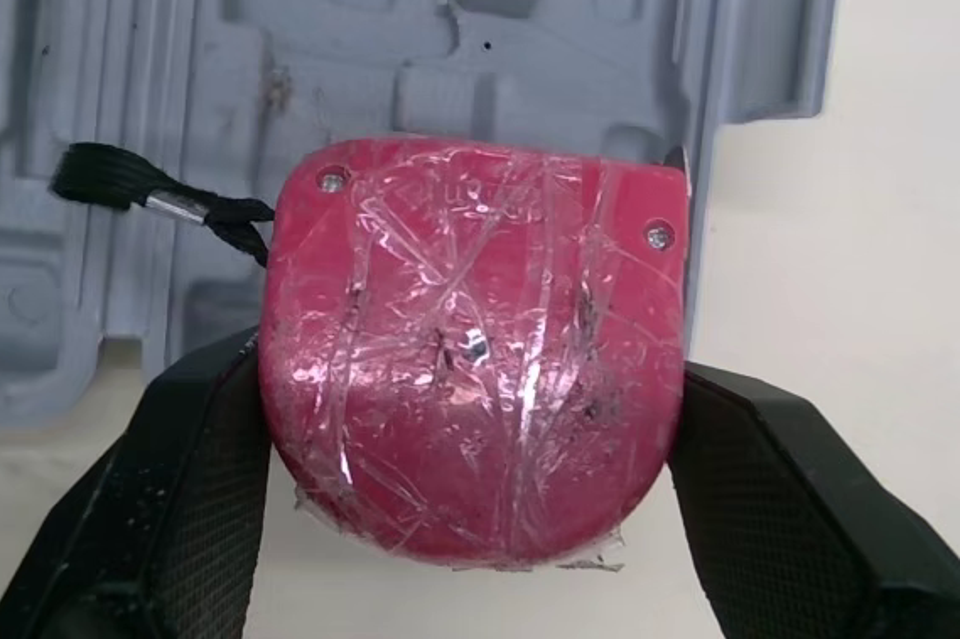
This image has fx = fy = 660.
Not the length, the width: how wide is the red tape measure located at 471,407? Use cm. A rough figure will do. 6 centimeters
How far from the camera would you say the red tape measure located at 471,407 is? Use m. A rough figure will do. 0.08 meters
